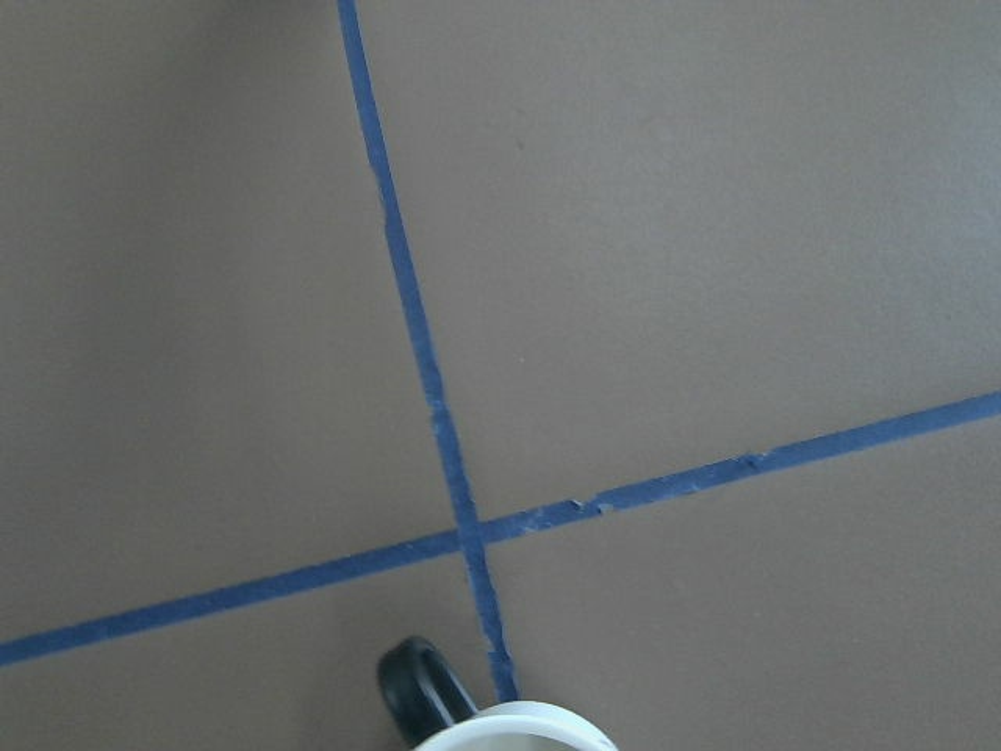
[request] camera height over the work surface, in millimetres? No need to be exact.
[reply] 324 millimetres
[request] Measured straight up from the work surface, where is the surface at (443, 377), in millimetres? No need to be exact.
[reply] 0 millimetres
